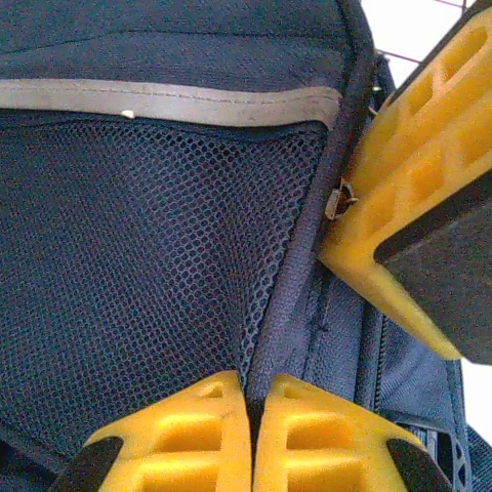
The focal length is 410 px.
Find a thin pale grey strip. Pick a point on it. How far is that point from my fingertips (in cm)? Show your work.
Where the fingertips would meet: at (247, 395), depth: about 9.4 cm
Thin pale grey strip: at (162, 101), depth: about 10.9 cm
Ahead = object depth - fingertip depth = 10.9 - 9.4 = 1.5 cm
Right of the fingertips: about -2.3 cm
Down from the fingertips: about -7.4 cm
Distance = sqrt(ahead^2 + right^2 + down^2) = sqrt(1.5^2 + (-2.3)^2 + (-7.4)^2) = 7.9 cm
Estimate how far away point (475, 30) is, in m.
0.079
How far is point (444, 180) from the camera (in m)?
0.066
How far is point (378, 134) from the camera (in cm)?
9.7
